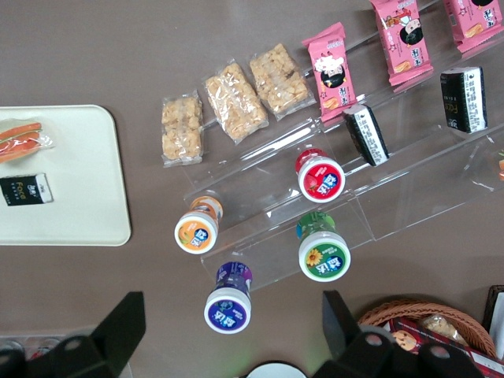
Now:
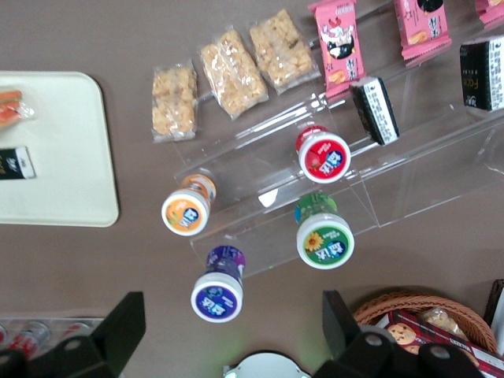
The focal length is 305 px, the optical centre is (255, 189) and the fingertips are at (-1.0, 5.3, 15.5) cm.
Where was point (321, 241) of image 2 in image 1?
[320, 256]
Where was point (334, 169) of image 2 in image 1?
[330, 190]
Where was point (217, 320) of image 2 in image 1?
[228, 331]
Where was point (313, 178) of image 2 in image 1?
[312, 198]
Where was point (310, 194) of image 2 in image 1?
[310, 212]
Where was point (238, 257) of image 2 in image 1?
[245, 272]
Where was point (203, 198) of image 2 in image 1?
[212, 219]
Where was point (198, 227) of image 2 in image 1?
[207, 246]
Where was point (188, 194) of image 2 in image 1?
[198, 216]
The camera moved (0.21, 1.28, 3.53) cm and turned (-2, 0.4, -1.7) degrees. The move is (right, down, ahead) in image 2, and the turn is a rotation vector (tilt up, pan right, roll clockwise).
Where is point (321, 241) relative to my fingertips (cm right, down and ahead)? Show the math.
In image 1: (320, 256)
Lens distortion: small
Without the rotation = (320, 256) rotated by (2, -0.4, 1.7) degrees = (315, 247)
Shift in x = 315 − 321 = -6 px, too small to triangulate
Depth by eye ≈ 29.4 cm
Right of the camera = (x − centre x) × depth ÷ focal length = (321 − 255) × 29.4 ÷ 305 = 6.4 cm
Down from the camera = (y − centre y) × depth ÷ focal length = (241 − 189) × 29.4 ÷ 305 = 5.0 cm
From the fingertips = (right, down, depth) − fingertips = (6.4, 5.0, 29.4) − (-1.0, 5.3, 15.5) = (7.4, -0.3, 13.9) cm
Between the fingers? no
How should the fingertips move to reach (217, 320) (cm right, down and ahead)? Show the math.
In image 1: (228, 331)
Lens distortion: small
Without the rotation = (228, 331) rotated by (2, -0.4, 1.7) degrees = (222, 317)
Shift in x = 222 − 217 = 5 px, too small to triangulate
Depth by eye ≈ 33.3 cm
Right of the camera = (x − centre x) × depth ÷ focal length = (217 − 255) × 33.3 ÷ 305 = -4.1 cm
Down from the camera = (y − centre y) × depth ÷ focal length = (320 − 189) × 33.3 ÷ 305 = 14.3 cm
From the fingertips = (right, down, depth) − fingertips = (-4.1, 14.3, 33.3) − (-1.0, 5.3, 15.5) = (-3.1, 9.0, 17.8) cm
Between the fingers? no
